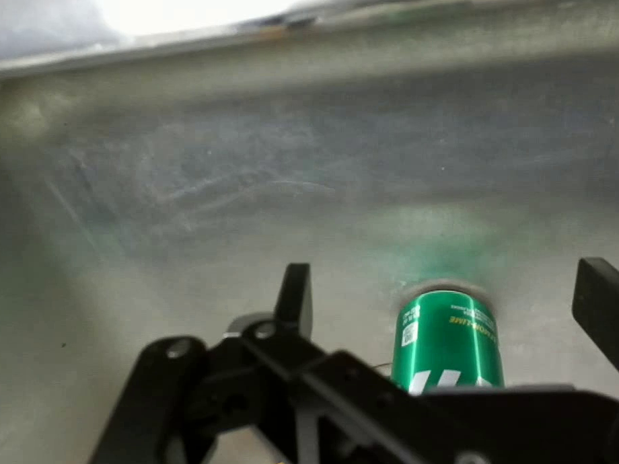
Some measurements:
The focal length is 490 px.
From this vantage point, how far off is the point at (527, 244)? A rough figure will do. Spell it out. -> Twenty-three centimetres.
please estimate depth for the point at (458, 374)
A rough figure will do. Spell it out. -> Twenty centimetres.
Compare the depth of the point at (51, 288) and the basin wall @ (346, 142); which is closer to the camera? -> The basin wall @ (346, 142).
